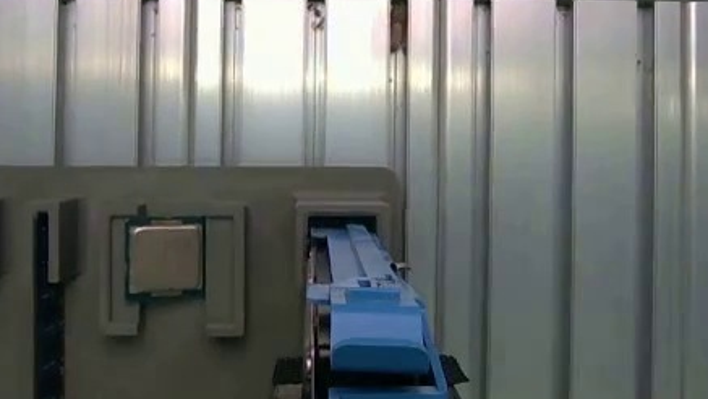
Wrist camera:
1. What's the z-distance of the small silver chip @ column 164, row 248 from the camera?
Roughly 287 mm.
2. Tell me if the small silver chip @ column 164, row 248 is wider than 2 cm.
Yes.
